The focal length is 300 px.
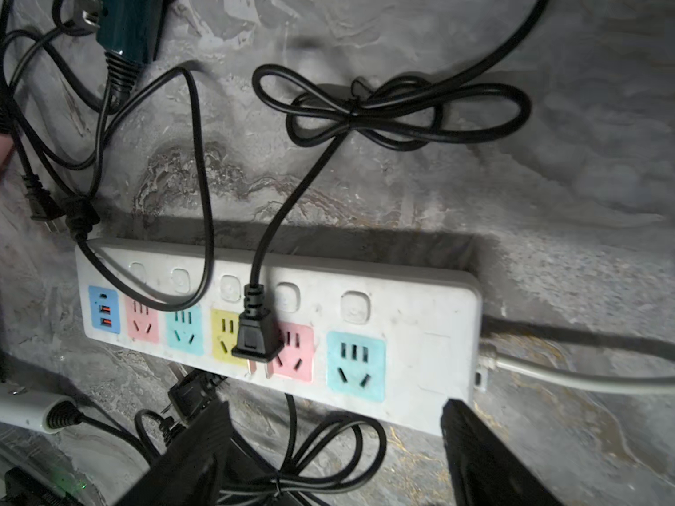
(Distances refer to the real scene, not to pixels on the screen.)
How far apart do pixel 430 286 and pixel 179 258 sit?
16.2 centimetres

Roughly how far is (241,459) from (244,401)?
0.180 meters

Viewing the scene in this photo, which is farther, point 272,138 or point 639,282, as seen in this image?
point 272,138

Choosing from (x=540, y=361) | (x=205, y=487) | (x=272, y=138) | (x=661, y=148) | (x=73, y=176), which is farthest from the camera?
(x=73, y=176)

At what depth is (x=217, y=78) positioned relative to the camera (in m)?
0.207

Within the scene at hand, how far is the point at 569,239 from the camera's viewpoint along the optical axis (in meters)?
0.148

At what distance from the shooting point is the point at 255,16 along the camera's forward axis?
0.191 m

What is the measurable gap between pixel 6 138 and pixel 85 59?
122 mm

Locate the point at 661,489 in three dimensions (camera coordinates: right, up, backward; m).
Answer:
(0.162, -0.110, -0.149)

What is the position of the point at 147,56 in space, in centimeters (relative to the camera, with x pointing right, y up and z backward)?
(-13.3, 12.9, -20.9)

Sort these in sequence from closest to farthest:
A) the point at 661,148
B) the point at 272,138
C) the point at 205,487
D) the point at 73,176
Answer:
the point at 205,487
the point at 661,148
the point at 272,138
the point at 73,176

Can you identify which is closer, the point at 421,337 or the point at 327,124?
the point at 421,337

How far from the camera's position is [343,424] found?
201mm

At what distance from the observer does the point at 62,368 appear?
1.059 feet

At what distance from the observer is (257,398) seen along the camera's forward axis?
0.235 m

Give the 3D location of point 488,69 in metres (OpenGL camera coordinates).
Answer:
(0.077, 0.088, -0.150)

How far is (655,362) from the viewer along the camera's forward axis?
0.143 m

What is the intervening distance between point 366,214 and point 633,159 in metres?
0.129

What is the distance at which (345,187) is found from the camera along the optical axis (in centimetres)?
18.5

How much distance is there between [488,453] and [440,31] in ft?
0.579

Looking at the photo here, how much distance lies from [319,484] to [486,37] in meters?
0.266

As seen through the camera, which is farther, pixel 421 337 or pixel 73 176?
pixel 73 176

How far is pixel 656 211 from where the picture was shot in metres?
0.135
